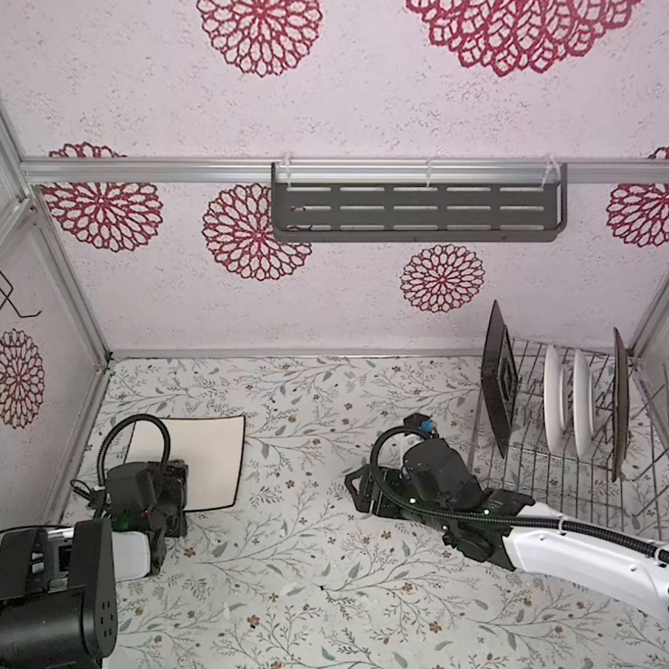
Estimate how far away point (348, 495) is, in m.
1.018
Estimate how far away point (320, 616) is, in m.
0.881
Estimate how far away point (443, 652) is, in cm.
84.7
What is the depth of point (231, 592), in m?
0.904
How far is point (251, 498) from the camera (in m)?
1.013
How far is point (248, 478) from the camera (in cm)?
103.9
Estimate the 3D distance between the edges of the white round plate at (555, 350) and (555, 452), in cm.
17.9
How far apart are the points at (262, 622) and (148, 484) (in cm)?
28.2
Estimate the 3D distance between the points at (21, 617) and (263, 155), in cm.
76.3
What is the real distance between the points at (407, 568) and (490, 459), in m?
0.266
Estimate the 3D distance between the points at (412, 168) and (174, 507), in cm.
66.5
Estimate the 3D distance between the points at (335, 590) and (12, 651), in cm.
51.9
